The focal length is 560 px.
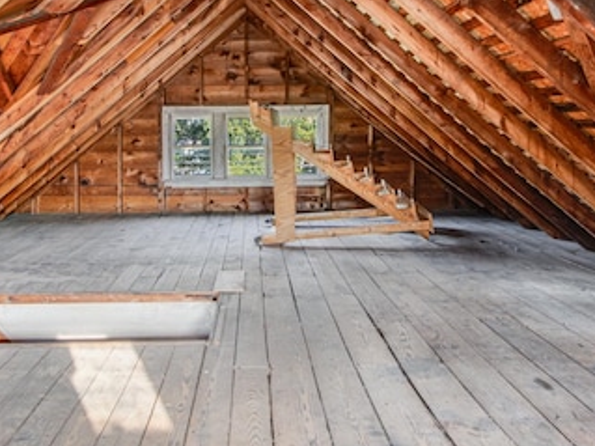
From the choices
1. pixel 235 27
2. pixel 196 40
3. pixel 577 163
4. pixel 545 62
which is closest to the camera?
pixel 545 62

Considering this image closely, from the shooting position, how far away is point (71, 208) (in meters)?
8.79

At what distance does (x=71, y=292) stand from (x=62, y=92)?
156 centimetres

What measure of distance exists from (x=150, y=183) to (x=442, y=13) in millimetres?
6522

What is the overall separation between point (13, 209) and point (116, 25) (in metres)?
5.61

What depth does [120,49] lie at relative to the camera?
450 cm

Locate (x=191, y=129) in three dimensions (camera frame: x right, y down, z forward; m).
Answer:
(-1.77, -1.57, 9.16)

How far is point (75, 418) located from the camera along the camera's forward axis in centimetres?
242

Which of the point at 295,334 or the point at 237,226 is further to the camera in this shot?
the point at 237,226

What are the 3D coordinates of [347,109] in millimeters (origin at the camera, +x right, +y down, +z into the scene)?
(809, -1875, 9047)

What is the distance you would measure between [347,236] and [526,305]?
2.48m

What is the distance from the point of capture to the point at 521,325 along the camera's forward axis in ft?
12.1

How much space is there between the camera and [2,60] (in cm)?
386

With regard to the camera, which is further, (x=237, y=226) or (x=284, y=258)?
(x=237, y=226)

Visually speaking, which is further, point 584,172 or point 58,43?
point 584,172

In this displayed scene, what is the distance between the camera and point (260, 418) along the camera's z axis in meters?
2.41

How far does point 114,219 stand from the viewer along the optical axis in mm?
8314

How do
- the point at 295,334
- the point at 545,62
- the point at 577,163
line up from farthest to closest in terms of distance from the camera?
the point at 577,163 > the point at 295,334 > the point at 545,62

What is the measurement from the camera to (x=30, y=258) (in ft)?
18.4

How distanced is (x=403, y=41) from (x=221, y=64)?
532 centimetres

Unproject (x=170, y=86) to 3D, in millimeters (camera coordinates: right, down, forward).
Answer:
(-2046, -2207, 8812)

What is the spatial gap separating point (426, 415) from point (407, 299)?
178 centimetres

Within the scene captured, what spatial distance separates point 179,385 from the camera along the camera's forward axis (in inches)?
107
